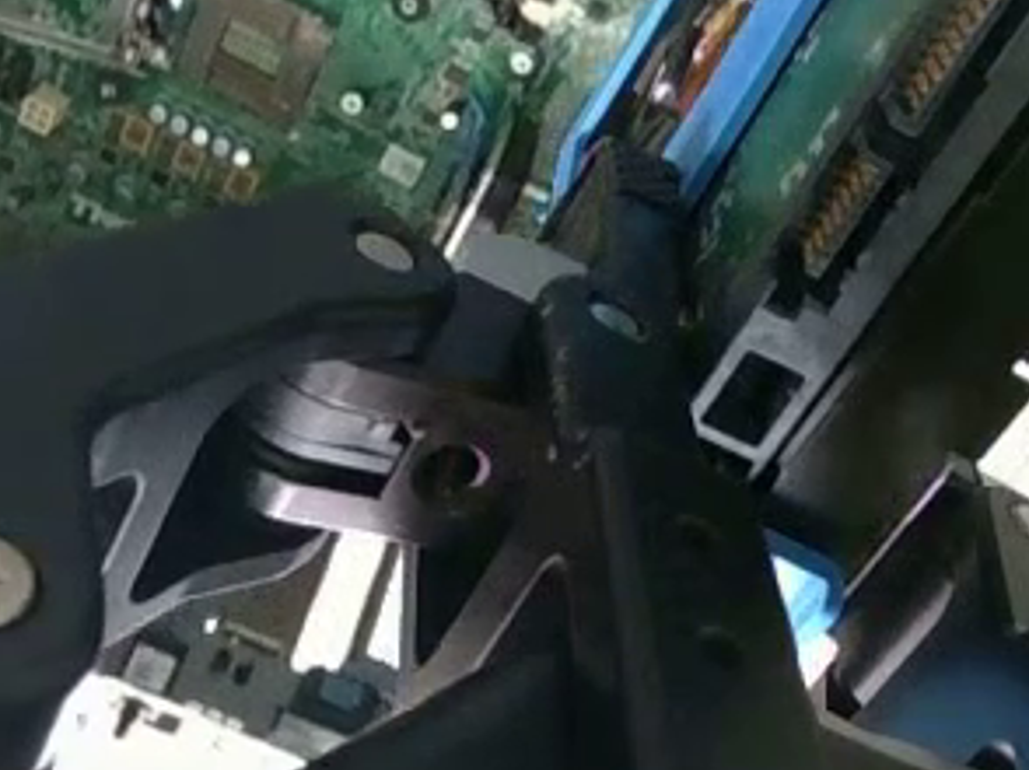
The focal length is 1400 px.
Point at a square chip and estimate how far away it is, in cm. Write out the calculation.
Position in the image: (257, 43)
Opposite edges: (193, 21), (313, 77)
Size in pixels = sqrt((313 - 193)**2 + (77 - 21)**2) = 132 px
Actual size ~ 4.1 cm
Depth = focal length * actual size / size in pixels = 1400 * 4.1 / 132 = 43.5 cm
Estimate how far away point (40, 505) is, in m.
0.073
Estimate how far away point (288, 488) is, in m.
0.106
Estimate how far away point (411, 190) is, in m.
0.464
